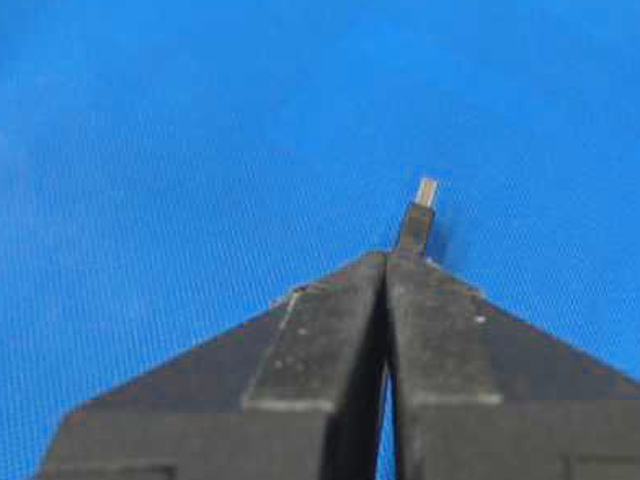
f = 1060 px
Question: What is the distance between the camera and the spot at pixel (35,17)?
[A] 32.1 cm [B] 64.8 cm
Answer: [A]

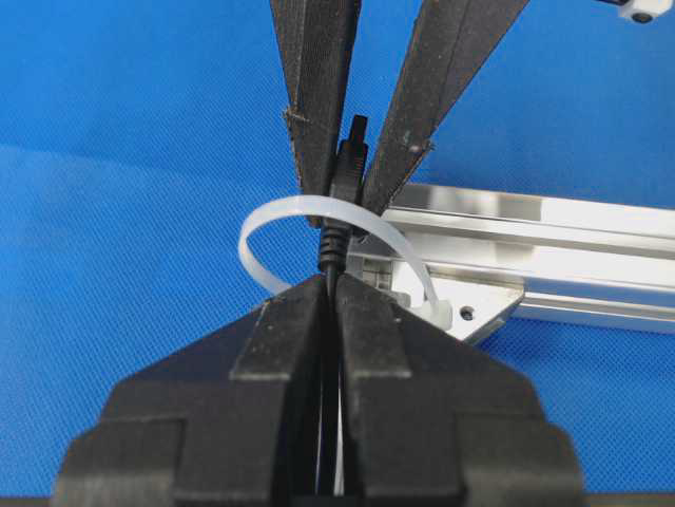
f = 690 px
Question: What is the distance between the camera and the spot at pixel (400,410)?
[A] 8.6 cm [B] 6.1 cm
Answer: [A]

